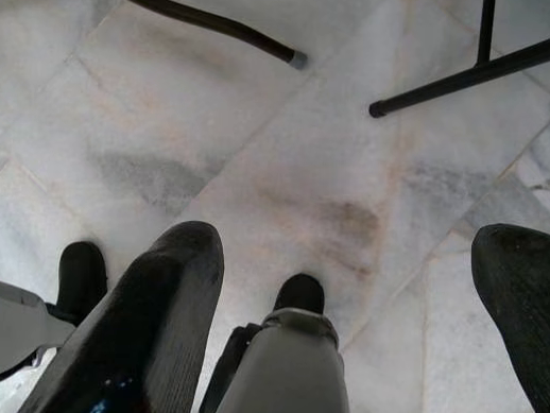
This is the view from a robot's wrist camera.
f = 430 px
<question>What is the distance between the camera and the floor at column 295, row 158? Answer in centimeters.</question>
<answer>65.8</answer>
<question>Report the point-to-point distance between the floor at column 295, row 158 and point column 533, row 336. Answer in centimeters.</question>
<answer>59.1</answer>
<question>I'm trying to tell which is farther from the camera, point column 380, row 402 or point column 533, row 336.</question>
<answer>point column 380, row 402</answer>
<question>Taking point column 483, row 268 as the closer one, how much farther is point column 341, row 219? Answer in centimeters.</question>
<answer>54.8</answer>
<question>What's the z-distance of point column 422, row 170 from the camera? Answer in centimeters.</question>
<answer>64.0</answer>
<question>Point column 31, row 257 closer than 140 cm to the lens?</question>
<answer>yes</answer>
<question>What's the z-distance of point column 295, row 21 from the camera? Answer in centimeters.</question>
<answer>68.2</answer>
